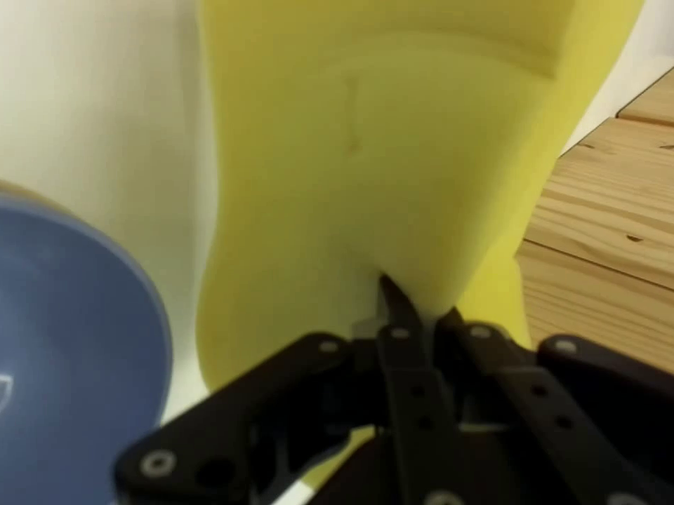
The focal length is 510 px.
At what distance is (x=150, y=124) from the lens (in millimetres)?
242

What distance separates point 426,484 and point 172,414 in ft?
0.906

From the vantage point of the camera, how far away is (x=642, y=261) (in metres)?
0.517

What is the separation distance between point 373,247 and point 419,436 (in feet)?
0.250

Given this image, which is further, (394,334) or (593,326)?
(593,326)

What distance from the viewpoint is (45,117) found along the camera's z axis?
207 mm

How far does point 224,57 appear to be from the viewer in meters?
0.153

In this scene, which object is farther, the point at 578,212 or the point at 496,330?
the point at 578,212

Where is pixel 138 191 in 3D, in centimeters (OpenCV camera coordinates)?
(-9.7, -3.0, 24.9)

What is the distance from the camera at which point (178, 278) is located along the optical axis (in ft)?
0.936

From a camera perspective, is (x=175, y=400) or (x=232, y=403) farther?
(x=175, y=400)

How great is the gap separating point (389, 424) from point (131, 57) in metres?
0.204

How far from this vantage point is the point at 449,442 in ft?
0.275

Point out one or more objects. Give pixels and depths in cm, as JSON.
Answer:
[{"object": "small bowl", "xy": [8, 315], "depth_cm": 20.9}, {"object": "sponge", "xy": [353, 174], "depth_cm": 15.0}]

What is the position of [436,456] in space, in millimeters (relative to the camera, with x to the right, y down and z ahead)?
(15, 31, 79)

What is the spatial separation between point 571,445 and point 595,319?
52.3 cm

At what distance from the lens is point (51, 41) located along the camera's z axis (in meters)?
0.200

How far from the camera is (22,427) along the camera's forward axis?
8.60 inches
